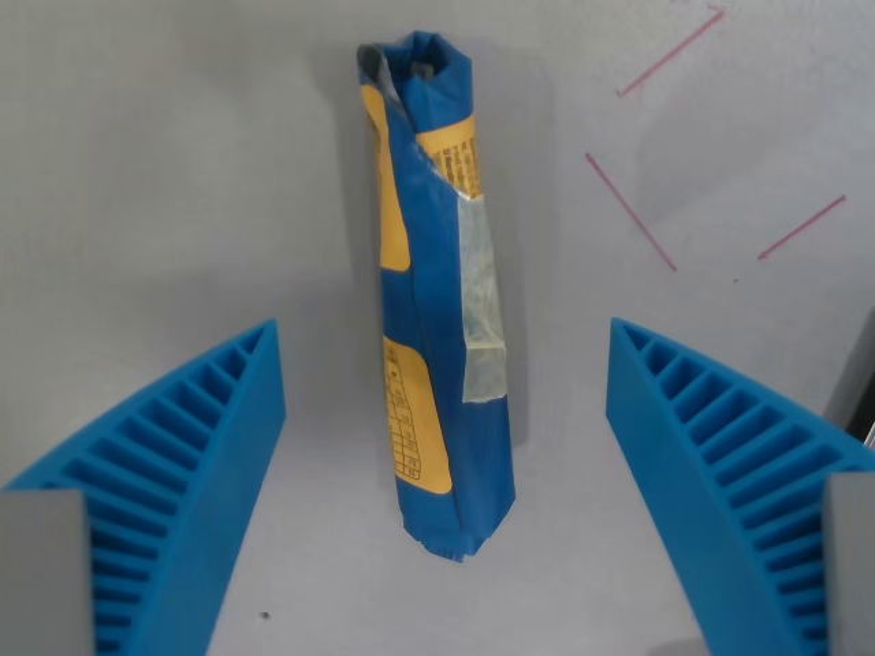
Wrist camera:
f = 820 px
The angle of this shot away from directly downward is 23°.
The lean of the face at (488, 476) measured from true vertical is 62°.
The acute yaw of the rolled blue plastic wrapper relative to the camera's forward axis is 5°.
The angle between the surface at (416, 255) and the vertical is 58°.
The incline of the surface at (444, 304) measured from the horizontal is 11°.
